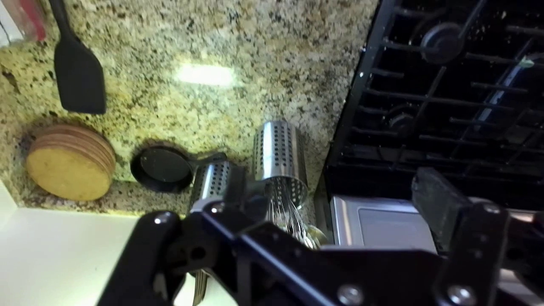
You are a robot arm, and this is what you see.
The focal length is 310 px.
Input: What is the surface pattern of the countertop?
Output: The countertop has a speckled pattern resembling granite.
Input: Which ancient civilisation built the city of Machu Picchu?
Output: The Inca civilisation
Input: distance the spot at pixel <272, 43> and the granite counter at <169, 38>
Use centimeters. Return JSON.
Output: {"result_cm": 20.0}
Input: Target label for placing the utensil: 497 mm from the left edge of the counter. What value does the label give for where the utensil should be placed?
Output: The label gives a value of 497 mm.
Input: Compute the depth of the black spatula at <79, 72> in camera coordinates. Use centimeters. Return JSON.
Output: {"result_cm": 64.2}
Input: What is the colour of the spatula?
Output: Black
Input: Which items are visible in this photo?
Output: The photo shows a spatula, a stack of round tan discs, a small black pan, perforated metal utensil holders, a whisk and a stovetop on or beside a counter.
Input: Tell me the distance from the viewpoint to the granite counter at <169, 38>. Use centimeters. Return JSON.
Output: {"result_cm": 60.9}
